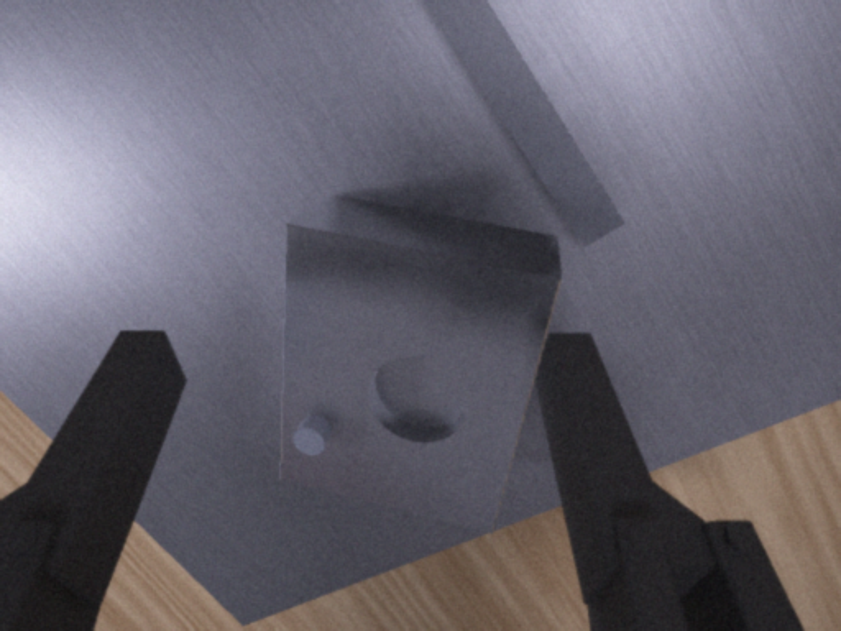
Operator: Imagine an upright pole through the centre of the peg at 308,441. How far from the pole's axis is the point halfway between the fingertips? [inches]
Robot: 1.9
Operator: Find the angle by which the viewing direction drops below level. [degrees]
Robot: 63
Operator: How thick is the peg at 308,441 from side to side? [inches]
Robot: 0.4
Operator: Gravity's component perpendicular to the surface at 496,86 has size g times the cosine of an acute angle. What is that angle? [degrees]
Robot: 0
